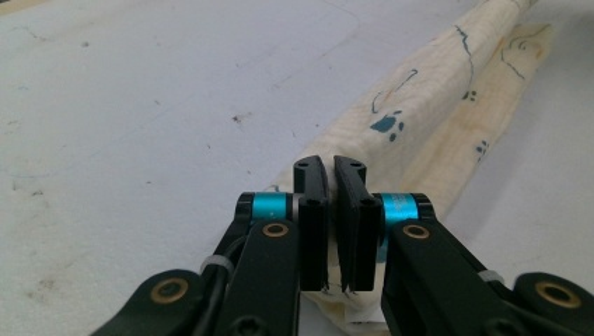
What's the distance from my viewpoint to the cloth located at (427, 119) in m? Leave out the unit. 0.157
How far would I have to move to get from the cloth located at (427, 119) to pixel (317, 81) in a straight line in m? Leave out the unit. 0.093
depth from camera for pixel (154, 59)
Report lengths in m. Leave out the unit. 0.235
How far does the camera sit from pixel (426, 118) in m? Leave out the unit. 0.156
